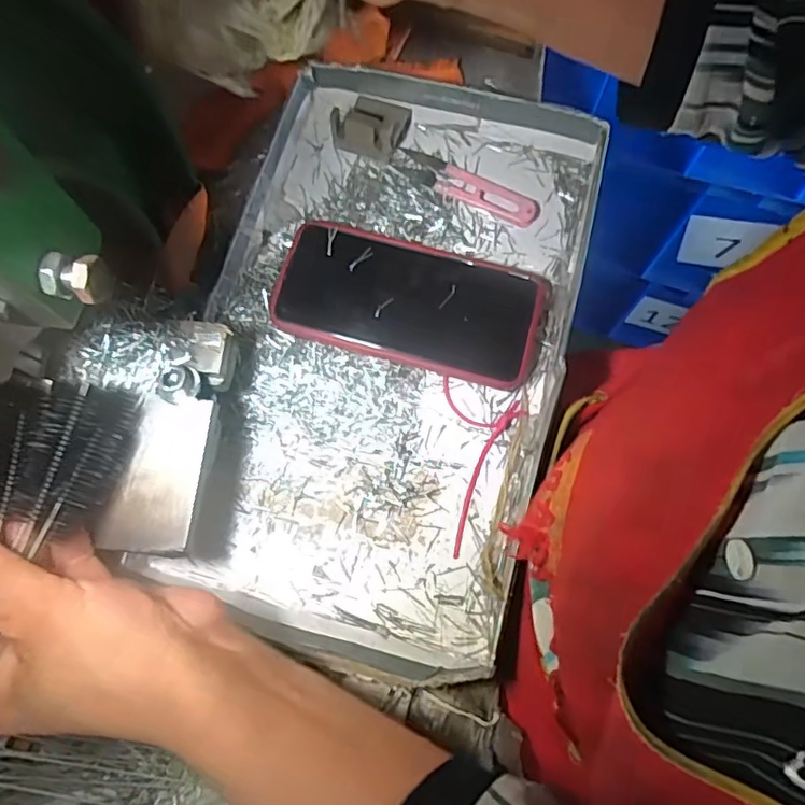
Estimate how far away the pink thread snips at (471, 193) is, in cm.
41.4
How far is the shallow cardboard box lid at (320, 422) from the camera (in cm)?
37.9
